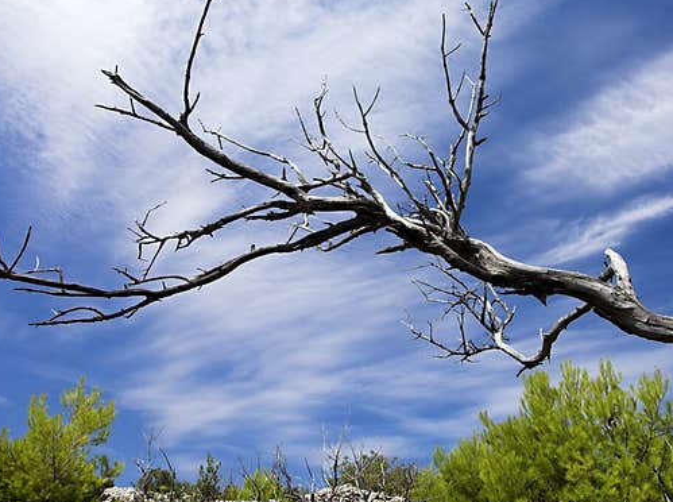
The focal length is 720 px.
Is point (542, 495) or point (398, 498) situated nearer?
point (398, 498)

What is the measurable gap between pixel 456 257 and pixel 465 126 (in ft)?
2.87

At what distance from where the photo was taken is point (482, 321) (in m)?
4.43

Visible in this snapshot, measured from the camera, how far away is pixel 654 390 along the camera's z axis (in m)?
11.9

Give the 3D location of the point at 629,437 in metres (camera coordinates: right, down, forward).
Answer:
(4.84, 3.09, 11.53)

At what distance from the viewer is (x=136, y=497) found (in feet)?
29.5

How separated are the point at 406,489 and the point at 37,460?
335 inches

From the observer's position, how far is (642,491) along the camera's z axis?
10.7 m

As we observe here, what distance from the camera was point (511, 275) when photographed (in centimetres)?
348

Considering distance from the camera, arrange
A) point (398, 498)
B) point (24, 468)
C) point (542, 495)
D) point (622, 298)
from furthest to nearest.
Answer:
point (24, 468), point (542, 495), point (398, 498), point (622, 298)

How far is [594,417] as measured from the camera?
11.8m

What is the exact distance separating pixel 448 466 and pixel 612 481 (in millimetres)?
4151

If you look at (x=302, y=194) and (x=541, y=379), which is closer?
(x=302, y=194)

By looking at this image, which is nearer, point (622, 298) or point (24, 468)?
point (622, 298)

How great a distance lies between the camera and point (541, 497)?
11989 millimetres

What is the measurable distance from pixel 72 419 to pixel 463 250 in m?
13.5

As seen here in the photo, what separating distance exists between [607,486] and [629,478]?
1.22 ft

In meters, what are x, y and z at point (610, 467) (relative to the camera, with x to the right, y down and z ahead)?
(4.39, 3.47, 11.20)

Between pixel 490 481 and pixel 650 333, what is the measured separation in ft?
33.0

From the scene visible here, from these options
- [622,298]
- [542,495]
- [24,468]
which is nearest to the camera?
[622,298]

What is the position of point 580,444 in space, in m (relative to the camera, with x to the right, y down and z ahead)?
(4.00, 3.17, 11.46)

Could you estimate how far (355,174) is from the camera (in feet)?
13.0

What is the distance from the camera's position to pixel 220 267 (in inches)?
141
